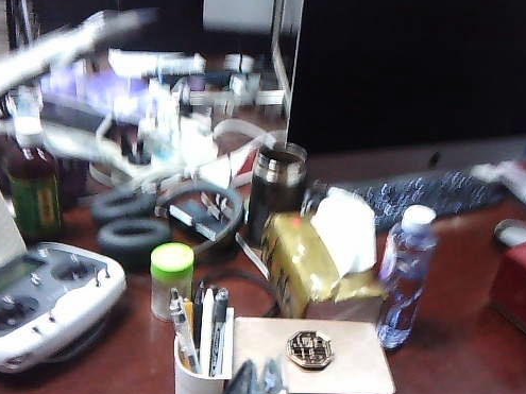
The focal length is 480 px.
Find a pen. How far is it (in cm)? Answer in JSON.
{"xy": [223, 296], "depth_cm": 48.1}
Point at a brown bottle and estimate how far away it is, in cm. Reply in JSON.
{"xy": [32, 165], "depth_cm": 65.0}
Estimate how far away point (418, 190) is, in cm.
101.5
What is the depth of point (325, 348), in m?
0.48
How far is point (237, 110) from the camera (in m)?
1.27
